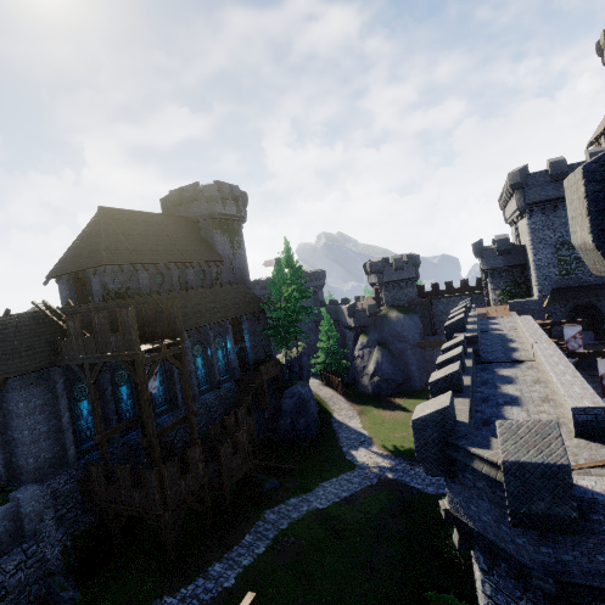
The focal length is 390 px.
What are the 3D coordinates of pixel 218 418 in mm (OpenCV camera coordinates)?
(-7277, 9853, 33425)

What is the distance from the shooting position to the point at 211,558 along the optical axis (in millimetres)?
20513

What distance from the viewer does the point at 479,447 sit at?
11.4 m

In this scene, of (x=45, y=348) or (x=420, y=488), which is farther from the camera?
(x=420, y=488)

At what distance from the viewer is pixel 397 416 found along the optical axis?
43681 millimetres

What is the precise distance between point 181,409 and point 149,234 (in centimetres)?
1618

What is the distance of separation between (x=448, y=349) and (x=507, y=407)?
211 inches

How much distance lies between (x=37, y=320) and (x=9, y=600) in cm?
1348

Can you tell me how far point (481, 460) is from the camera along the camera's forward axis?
1111 cm

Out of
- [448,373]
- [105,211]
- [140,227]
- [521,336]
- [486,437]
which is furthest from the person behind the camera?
[140,227]

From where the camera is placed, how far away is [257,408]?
37.9m

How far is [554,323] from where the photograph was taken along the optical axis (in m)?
30.3

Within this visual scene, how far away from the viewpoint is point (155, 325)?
22.1 meters

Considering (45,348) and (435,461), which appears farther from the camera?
(45,348)

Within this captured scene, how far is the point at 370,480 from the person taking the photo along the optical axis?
3131 centimetres

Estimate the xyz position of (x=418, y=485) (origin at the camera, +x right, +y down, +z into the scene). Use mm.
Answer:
(8523, 13538, 29939)

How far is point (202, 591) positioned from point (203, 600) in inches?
22.0

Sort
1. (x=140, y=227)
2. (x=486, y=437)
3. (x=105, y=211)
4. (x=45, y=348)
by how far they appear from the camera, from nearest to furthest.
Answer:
(x=486, y=437) → (x=45, y=348) → (x=105, y=211) → (x=140, y=227)

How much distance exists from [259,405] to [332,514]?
46.4ft

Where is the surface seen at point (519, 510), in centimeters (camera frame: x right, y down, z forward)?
(505, 486, 956)

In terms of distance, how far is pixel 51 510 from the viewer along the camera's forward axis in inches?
785

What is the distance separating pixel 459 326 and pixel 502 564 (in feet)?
49.3

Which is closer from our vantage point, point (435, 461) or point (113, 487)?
point (435, 461)
